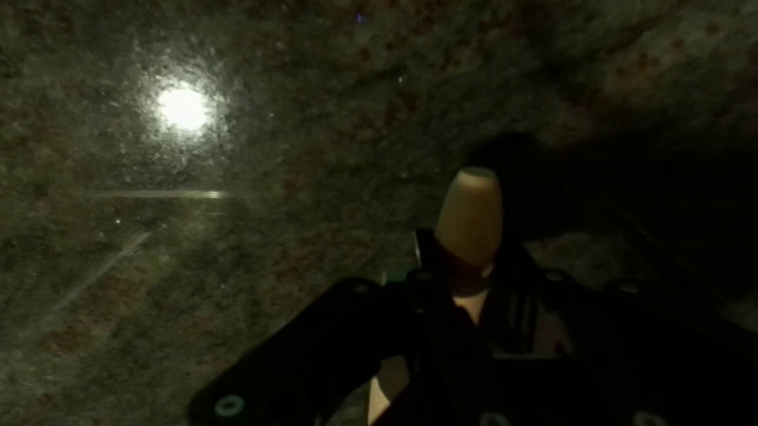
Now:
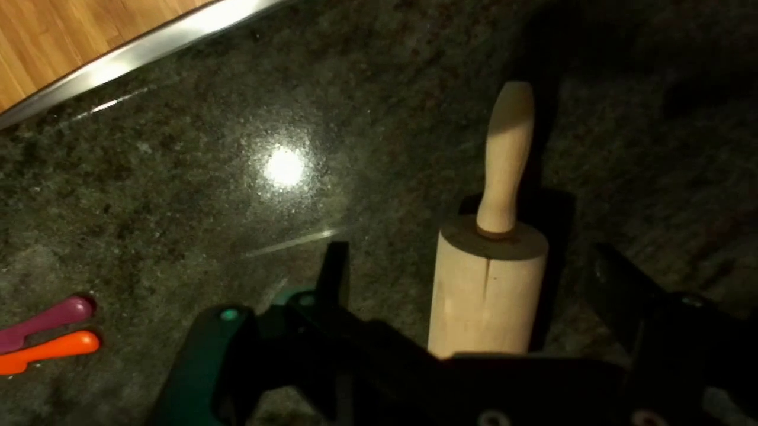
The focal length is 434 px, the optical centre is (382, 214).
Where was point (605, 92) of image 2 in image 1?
[592, 194]
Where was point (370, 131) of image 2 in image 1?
[267, 143]
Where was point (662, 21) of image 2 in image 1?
[690, 131]
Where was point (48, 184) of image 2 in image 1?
out of view
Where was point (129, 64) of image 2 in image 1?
out of view
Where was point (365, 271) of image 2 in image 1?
[211, 327]
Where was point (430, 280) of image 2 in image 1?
hidden
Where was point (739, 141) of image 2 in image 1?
[711, 297]
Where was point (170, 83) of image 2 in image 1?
out of view
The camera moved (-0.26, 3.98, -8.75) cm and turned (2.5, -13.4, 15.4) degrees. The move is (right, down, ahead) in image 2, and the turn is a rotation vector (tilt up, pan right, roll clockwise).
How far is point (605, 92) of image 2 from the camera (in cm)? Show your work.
In image 1: (592, 194)
Lens distortion: small
Corrected for the turn = (592, 194) rotated by (-2.5, 13.4, -15.4) degrees = (720, 133)
Parallax in x = 720 - 605 = 115 px
Pixels from centre = 720 - 382 = 338 px
Depth = (focal length * move right - pixels from centre * move ahead) / parallax = (434 * (-0.26) - 338 * (-8.75)) / 115 = (-112.84 - (-2957.5)) / 115 = 2844.66 / 115 = 24.7 cm
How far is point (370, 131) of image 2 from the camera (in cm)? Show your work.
In image 1: (267, 143)
Lens distortion: small
Corrected for the turn = (267, 143) rotated by (-2.5, 13.4, -15.4) degrees = (359, 183)
Parallax in y = 183 - 131 = 52 px
Pixels from centre = 183 - 214 = -31 px
Depth = (focal length * move down - pixels from centre * move ahead) / parallax = (434 * 3.98 - (-31) * (-8.75)) / 52 = (1727.32 - 271.25) / 52 = 1456.07 / 52 = 28.0 cm
